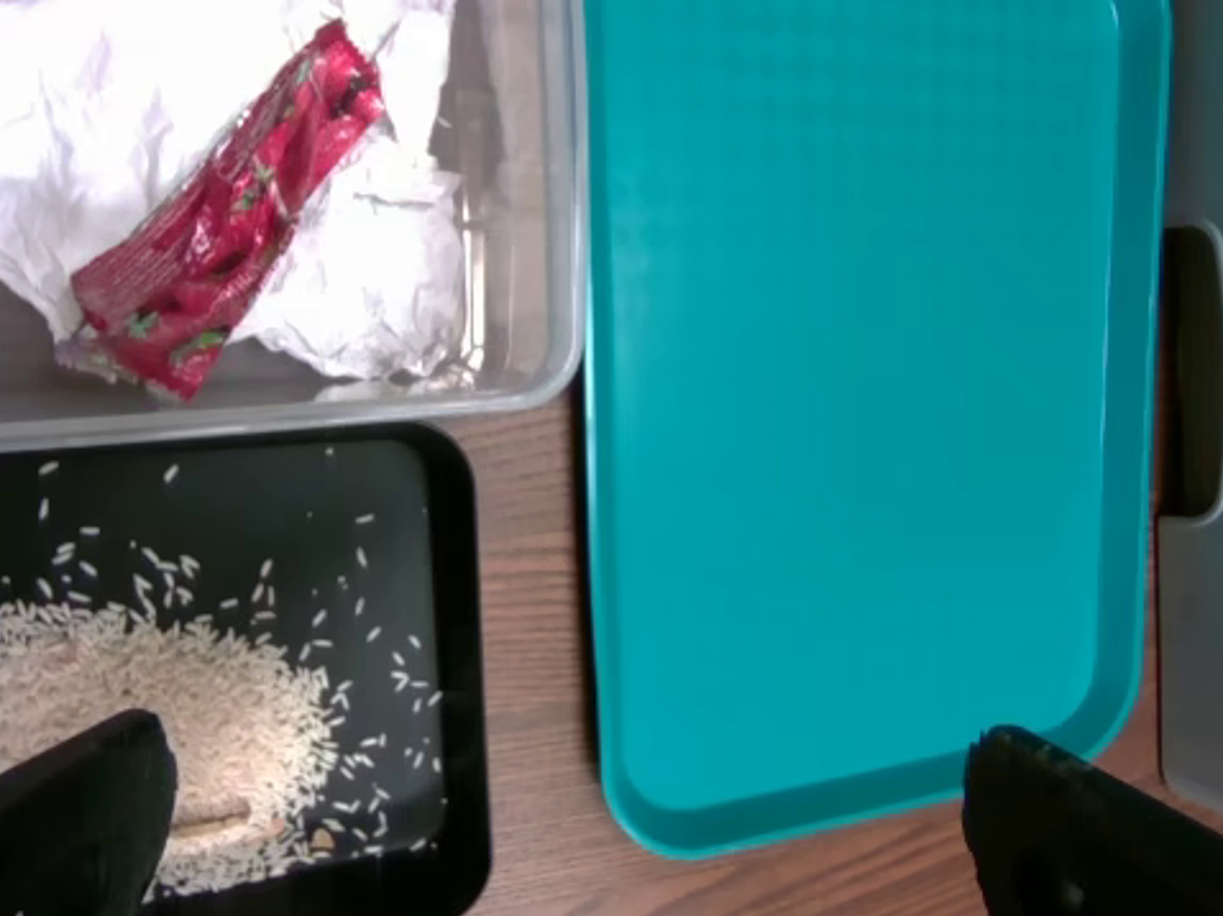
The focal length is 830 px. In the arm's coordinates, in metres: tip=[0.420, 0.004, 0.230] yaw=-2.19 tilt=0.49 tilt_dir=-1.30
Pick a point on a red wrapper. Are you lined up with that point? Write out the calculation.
Red wrapper: at (170, 290)
Going straight down, the gripper lands at: (376, 503)
Offset right in the image ≈ -0.063 m
Offset up in the image ≈ 0.072 m
Image right, in the arm's axes = (cos(yaw), sin(yaw)) = (cos(-2.19), sin(-2.19)) = (-0.580, -0.814)
Image up, in the arm's axes = (-sin(yaw), cos(yaw)) = (0.814, -0.580)
Move = offset right × image right + offset up × image up = -0.063 × (-0.580, -0.814) + 0.072 × (0.814, -0.580) = (0.095, 0.010) m
Goal = tip + move = (0.420, 0.004) + (0.095, 0.010) = (0.515, 0.014) m
Distance to move = √(0.095² + 0.010²) = 0.096 m
Lined up (within 0.02 m)? 0.096 ≥ 0.02, so no
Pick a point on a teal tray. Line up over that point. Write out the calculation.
Teal tray: at (873, 162)
Going straight down, the gripper lands at: (376, 503)
Offset right in the image ≈ 0.219 m
Offset up in the image ≈ 0.148 m
Image right, in the arm's axes = (cos(yaw), sin(yaw)) = (cos(-2.19), sin(-2.19)) = (-0.580, -0.814)
Image up, in the arm's axes = (-sin(yaw), cos(yaw)) = (0.814, -0.580)
Move = offset right × image right + offset up × image up = 0.219 × (-0.580, -0.814) + 0.148 × (0.814, -0.580) = (-0.007, -0.264) m
Goal = tip + move = (0.420, 0.004) + (-0.007, -0.264) = (0.413, -0.260) m
Distance to move = √((-0.007)² + (-0.264)²) = 0.264 m
Lined up to begin with (within 0.02 m)? 0.264 ≥ 0.02, so no
